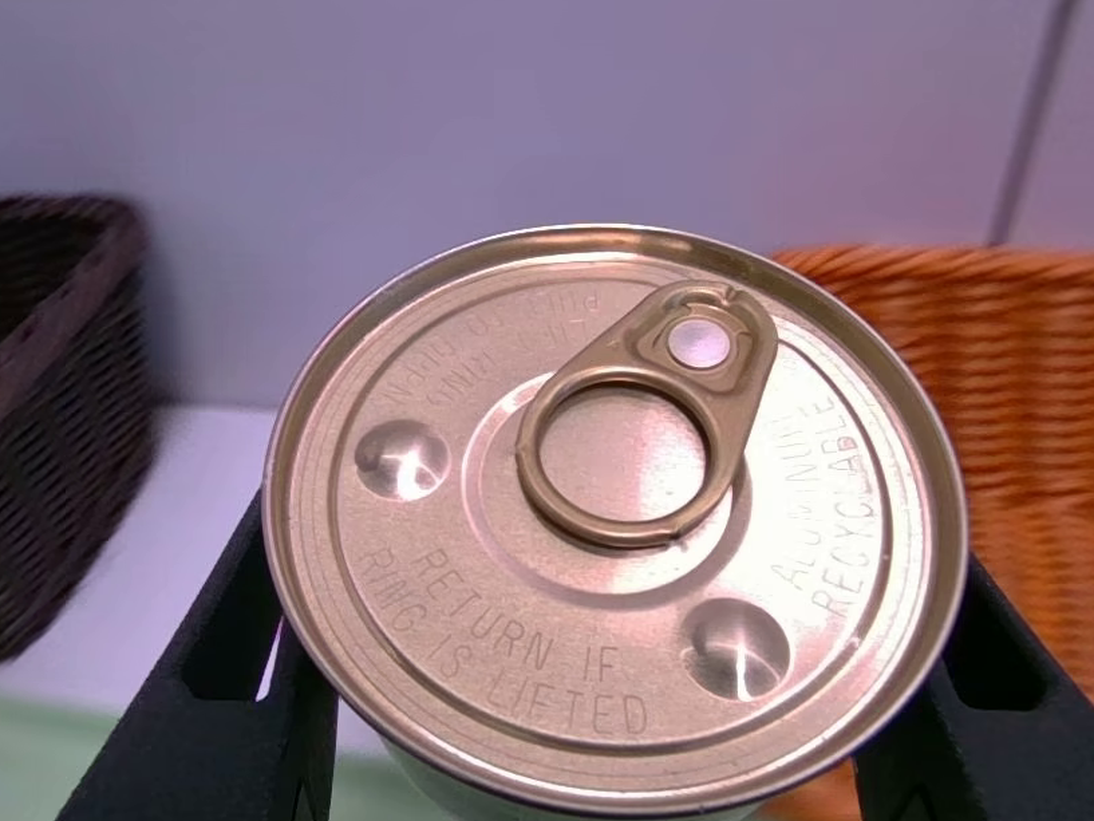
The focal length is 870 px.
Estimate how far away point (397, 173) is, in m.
0.31
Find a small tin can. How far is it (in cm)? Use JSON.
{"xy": [616, 488], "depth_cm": 8.5}
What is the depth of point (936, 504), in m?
0.09
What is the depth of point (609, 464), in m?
0.09
